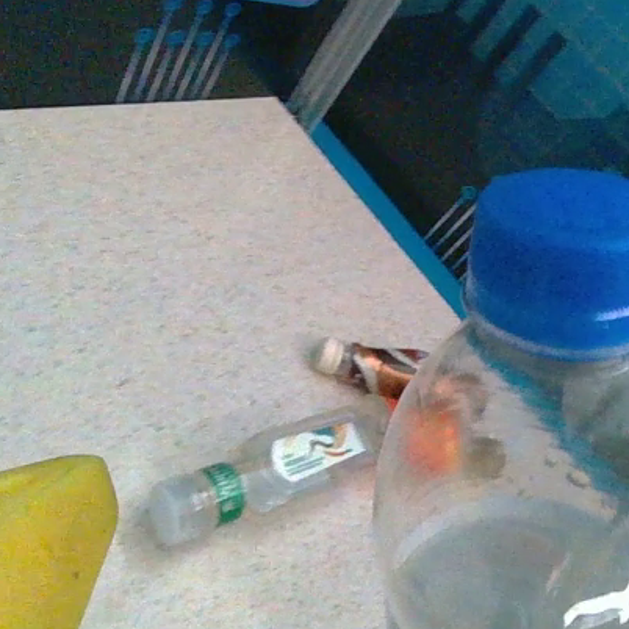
Q1. If the wrist camera were rolled a full turn about its viewing axis before the shot, which side of the white cap at (329, 354) would the blue cap at (568, 244) appear on, right or left?
A1. right

Q2. To widen the gap between the blue cap at (568, 244) and the white cap at (329, 354) by moving only the white cap at (329, 354), should it be shoved left or right in the image?
A2. left

Q3. If the picture loses rows of pixels from its bottom, does the white cap at (329, 354) outlast the blue cap at (568, 244)?
A3. no

Q4. Which is nearer to bumping into the top border of the picture: the white cap at (329, 354) or the blue cap at (568, 244)?
A4. the blue cap

Q5. At a constant speed, which of the white cap at (329, 354) or the blue cap at (568, 244) would the camera reach sooner if heading straight for it?
A5. the blue cap

